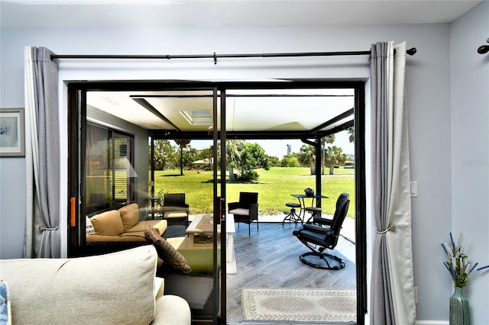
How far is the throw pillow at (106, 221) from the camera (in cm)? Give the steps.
Edges: (91, 222), (122, 222)
Actual size ≈ 27.4 cm
Apparent size = 122 − 91 = 31 px
Focal length ≈ 230 px
Distance = focal length × actual size / apparent size = 230 × 27.4 / 31 = 203.3 cm
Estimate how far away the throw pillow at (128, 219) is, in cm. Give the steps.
Edges: (125, 205), (131, 228)
Actual size ≈ 20.9 cm
Apparent size = √((131 − 125)² + (228 − 205)²) = 24 px
Distance = focal length × actual size / apparent size = 230 × 20.9 / 24 = 200.3 cm
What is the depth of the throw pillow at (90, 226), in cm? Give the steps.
Edges: (86, 215), (89, 234)
Actual size ≈ 17.0 cm
Apparent size = √((89 − 86)² + (234 − 215)²) = 19 px
Distance = focal length × actual size / apparent size = 230 × 17.0 / 19 = 205.8 cm
